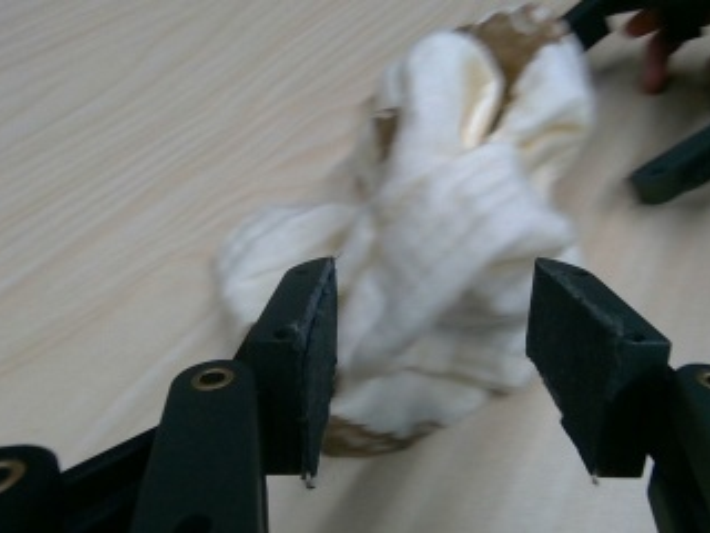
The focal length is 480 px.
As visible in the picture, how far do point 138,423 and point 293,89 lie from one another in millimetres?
164

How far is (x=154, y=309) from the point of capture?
0.541 feet

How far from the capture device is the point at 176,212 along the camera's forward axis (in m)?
0.189

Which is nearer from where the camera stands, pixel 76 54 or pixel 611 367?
pixel 611 367

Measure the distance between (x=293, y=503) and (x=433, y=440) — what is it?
1.66 inches

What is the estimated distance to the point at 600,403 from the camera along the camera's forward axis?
68 mm

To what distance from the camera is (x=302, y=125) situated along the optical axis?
0.221 meters

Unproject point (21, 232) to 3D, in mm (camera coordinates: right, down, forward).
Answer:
(-120, -12, 182)

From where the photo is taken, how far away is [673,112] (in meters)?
0.239

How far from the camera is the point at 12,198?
191mm

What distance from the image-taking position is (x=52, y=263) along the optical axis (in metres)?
0.175

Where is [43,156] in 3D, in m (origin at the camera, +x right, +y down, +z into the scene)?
(-0.127, -0.045, 0.205)

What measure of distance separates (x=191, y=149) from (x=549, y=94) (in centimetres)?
14.5

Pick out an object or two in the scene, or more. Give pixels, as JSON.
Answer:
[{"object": "cream cloth", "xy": [455, 236]}]

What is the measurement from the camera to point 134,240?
18.1 centimetres

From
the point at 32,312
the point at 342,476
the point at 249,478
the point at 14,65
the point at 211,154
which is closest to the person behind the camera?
the point at 249,478

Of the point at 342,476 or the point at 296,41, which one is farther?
the point at 296,41

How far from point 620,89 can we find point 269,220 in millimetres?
202
